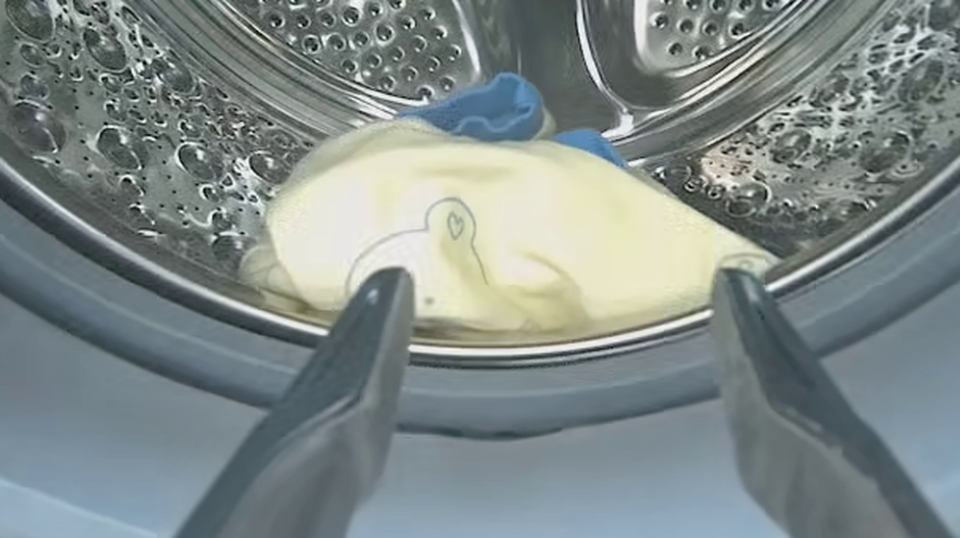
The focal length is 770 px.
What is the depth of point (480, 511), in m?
0.191
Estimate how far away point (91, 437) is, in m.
0.174
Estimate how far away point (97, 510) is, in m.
0.159
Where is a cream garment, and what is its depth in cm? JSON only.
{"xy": [544, 241], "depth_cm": 25.4}
